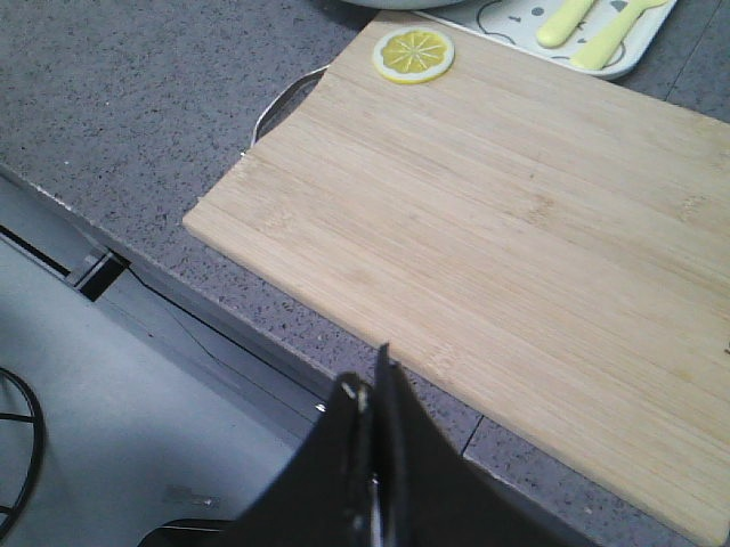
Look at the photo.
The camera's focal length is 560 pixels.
Please tell me the depth of the spot at pixel (332, 300) as seen from the camera.
Answer:
32 cm.
Please tell me the depth of the spot at pixel (194, 70) as seen from the camera.
Answer:
45 cm.
Along the viewing direction, how far away is the spot at pixel (313, 525)?
Answer:
6 cm.
